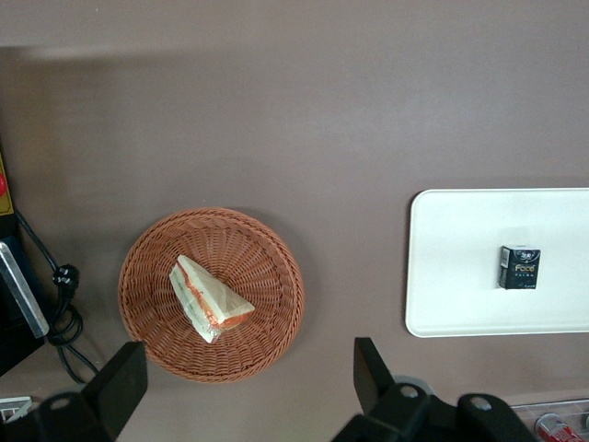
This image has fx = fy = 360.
**With axes x right, y down, z forward, give the vector in cm that goes from the camera to the sandwich.**
(-12.3, 10.6, 51.3)

